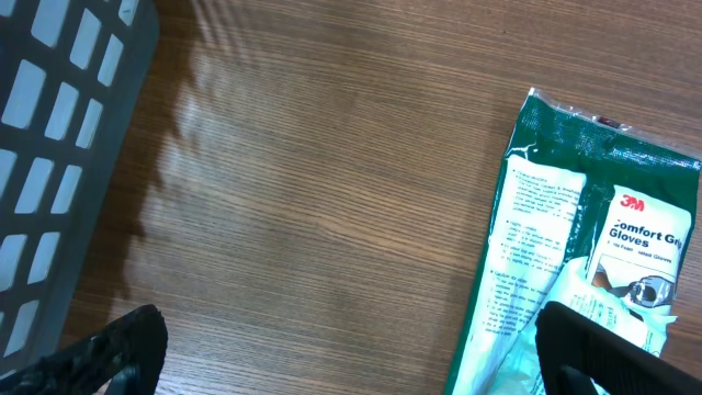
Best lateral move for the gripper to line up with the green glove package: right.
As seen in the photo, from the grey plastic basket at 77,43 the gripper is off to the right.
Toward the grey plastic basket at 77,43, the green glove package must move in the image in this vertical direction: up.
